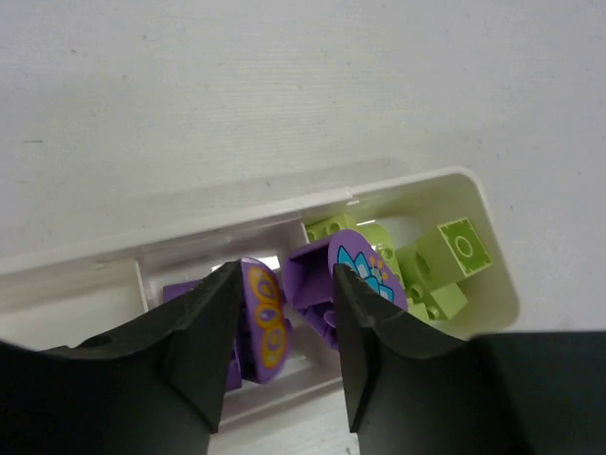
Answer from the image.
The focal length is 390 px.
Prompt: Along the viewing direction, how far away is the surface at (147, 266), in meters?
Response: 0.203 m

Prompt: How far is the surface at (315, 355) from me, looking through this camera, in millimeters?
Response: 233 mm

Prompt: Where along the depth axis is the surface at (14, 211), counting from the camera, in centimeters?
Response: 21.2 cm

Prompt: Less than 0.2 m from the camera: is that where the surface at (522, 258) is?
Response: no

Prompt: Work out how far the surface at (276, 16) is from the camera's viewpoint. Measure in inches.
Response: 11.4 in

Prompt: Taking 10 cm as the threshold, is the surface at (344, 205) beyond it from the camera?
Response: yes

